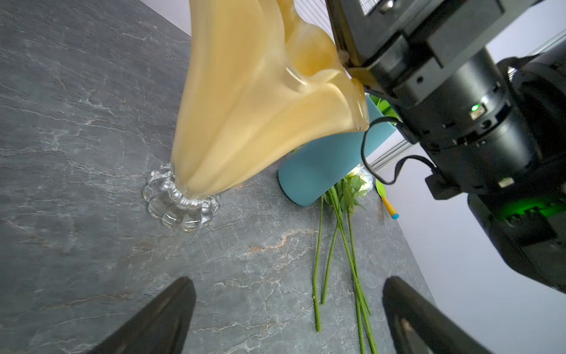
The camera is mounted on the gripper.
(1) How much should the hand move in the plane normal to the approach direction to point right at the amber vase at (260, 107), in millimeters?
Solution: 14 millimeters to the left, then 69 millimeters up.
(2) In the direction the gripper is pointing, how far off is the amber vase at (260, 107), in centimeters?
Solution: 5.5 centimeters.
